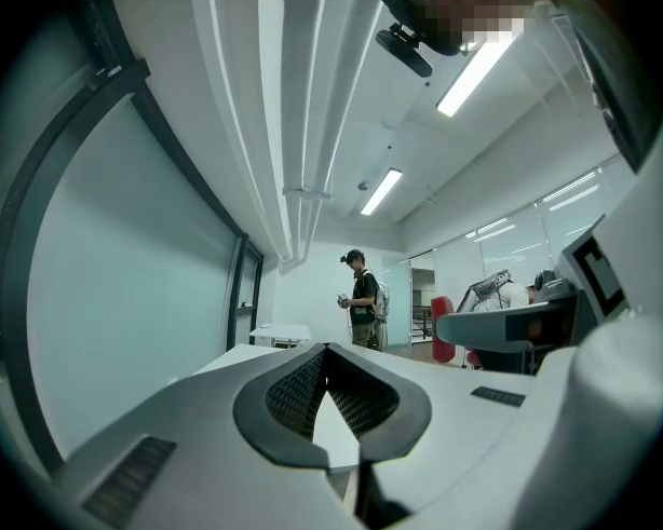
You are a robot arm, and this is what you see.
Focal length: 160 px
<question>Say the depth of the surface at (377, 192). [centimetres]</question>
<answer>247.7 centimetres</answer>
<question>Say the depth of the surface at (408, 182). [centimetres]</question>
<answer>294.6 centimetres</answer>
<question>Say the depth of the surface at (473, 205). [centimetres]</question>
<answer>240.4 centimetres</answer>
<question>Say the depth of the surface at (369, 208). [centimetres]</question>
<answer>295.6 centimetres</answer>
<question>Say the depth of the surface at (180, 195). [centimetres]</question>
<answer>70.2 centimetres</answer>
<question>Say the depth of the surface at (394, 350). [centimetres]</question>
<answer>357.3 centimetres</answer>
